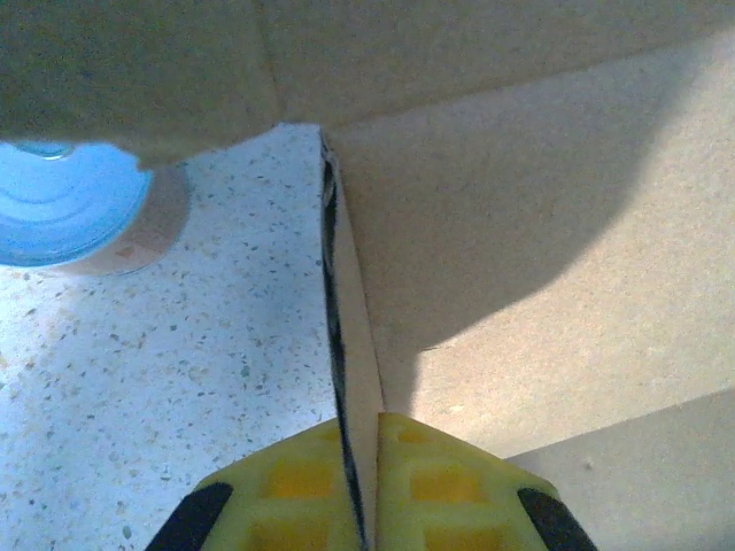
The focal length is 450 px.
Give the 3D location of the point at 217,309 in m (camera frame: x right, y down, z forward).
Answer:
(-0.071, 0.016, 0.211)

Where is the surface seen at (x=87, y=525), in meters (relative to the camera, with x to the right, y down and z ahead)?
(-0.123, 0.110, 0.194)

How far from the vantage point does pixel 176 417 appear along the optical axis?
0.204 metres

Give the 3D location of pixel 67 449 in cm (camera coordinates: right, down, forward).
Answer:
(-13.2, 7.7, 19.4)

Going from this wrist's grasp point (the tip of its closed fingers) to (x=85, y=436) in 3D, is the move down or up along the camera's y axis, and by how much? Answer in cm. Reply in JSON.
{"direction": "down", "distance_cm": 3.8}

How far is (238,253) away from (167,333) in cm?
4.9

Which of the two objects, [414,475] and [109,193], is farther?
[109,193]

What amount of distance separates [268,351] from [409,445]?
0.491ft

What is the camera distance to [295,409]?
0.705ft

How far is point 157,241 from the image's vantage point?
18.7cm

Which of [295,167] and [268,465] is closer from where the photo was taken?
[268,465]

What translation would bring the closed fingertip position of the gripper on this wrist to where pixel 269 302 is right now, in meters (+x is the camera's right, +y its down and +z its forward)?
(-0.049, -0.021, 0.123)

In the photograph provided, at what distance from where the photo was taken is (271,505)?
6.0 centimetres

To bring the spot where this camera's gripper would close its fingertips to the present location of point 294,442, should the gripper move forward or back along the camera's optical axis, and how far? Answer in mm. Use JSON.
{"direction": "back", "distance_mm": 17}

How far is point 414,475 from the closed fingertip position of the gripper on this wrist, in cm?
2.6

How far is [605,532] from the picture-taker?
0.229m

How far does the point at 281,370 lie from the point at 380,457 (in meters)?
0.151

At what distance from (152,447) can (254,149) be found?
5.80 inches

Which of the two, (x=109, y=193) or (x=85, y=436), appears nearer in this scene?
(x=109, y=193)

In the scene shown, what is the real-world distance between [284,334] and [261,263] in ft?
0.119

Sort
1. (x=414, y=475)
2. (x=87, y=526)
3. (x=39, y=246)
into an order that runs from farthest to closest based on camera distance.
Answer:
(x=87, y=526), (x=39, y=246), (x=414, y=475)

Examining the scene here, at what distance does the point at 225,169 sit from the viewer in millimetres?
217

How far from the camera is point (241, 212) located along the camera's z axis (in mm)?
217

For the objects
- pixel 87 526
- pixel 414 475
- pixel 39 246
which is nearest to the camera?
pixel 414 475

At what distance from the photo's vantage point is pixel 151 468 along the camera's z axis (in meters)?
0.201

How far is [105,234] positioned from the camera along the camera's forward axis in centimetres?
14.8
